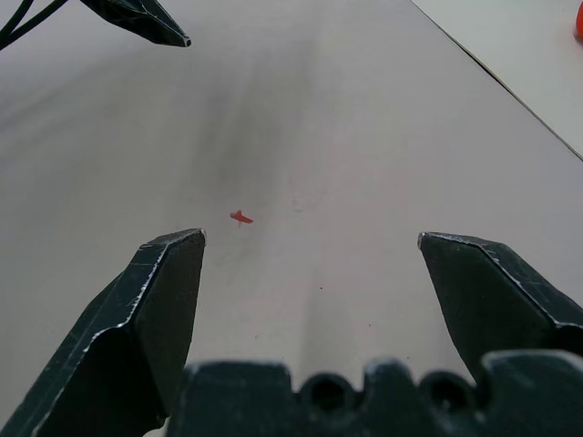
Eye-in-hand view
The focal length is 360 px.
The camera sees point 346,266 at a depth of 19.6 centimetres.
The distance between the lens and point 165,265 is 7.1 centimetres.
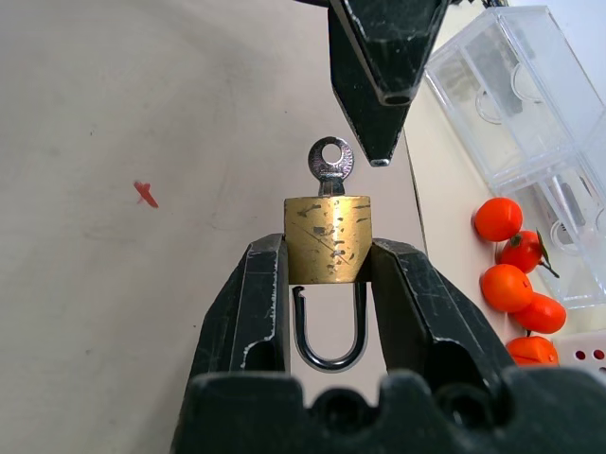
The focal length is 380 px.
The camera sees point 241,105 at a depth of 23.5 centimetres.
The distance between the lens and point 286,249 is 10.2 centimetres.
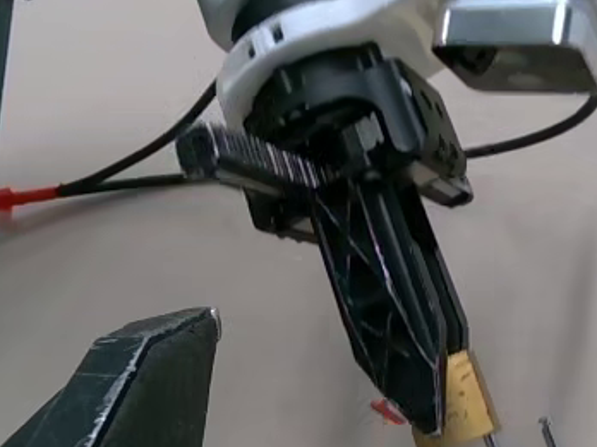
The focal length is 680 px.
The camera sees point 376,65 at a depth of 17.9 centimetres.
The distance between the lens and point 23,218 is 35.7 centimetres.
